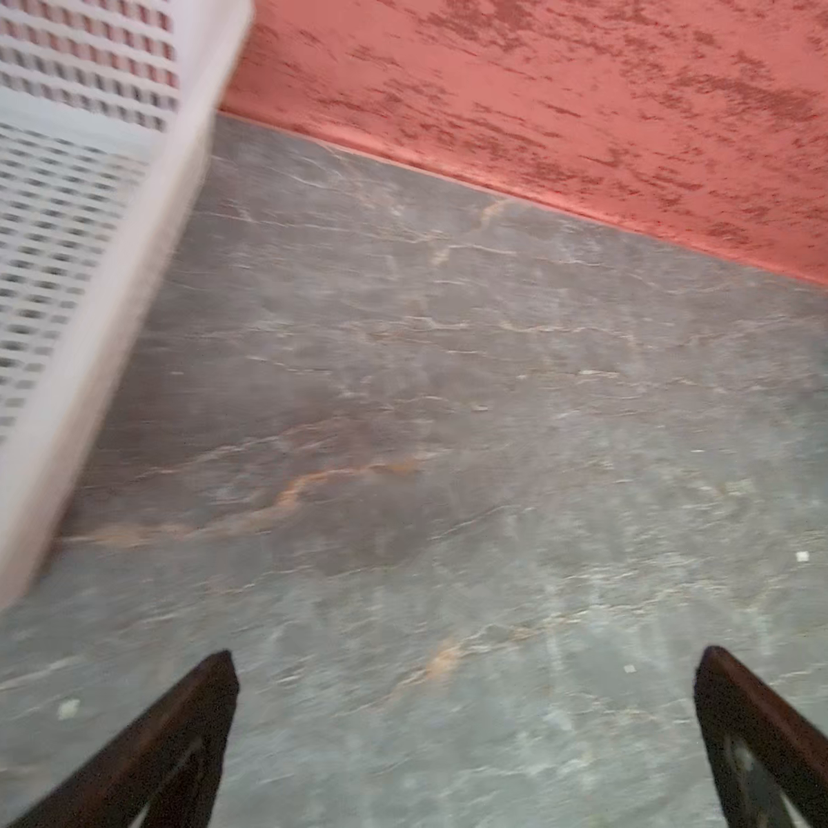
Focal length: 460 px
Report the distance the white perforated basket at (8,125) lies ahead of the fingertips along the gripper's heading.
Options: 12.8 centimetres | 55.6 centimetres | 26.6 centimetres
26.6 centimetres
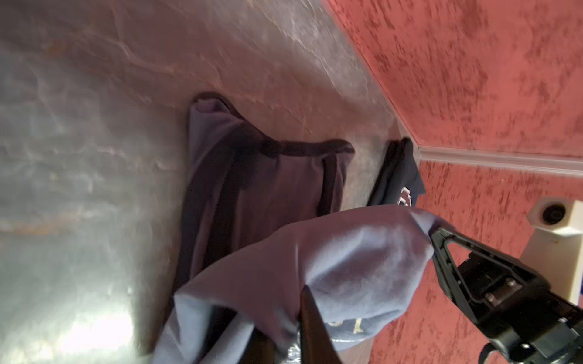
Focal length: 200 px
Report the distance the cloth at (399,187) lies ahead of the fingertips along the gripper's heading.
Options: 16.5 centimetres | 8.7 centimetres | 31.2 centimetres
31.2 centimetres
